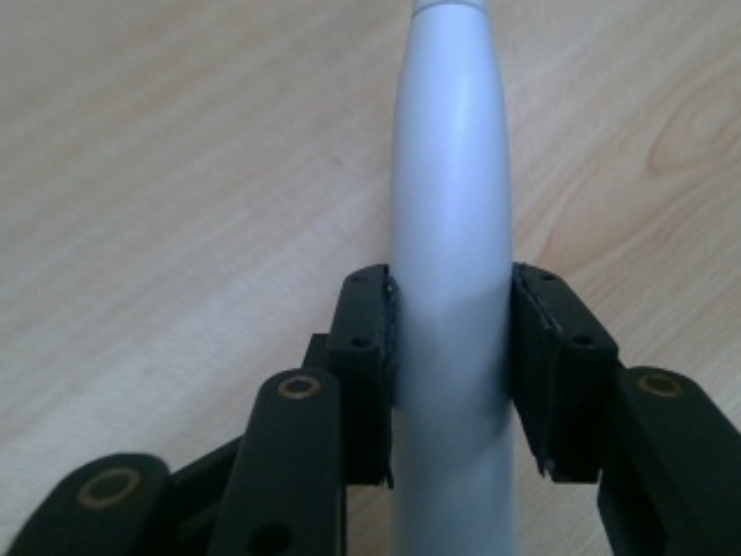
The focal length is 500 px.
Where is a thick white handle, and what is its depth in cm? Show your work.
Pixel: (452, 202)
Edges: (397, 278), (508, 278)
Apparent span = 508 - 397 = 111 px
True span ≈ 2.1 cm
Depth = focal length × true span / apparent span = 500 × 2.1 / 111 = 9.5 cm
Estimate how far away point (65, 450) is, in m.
0.132
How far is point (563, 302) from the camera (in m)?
0.086
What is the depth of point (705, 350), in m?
0.157
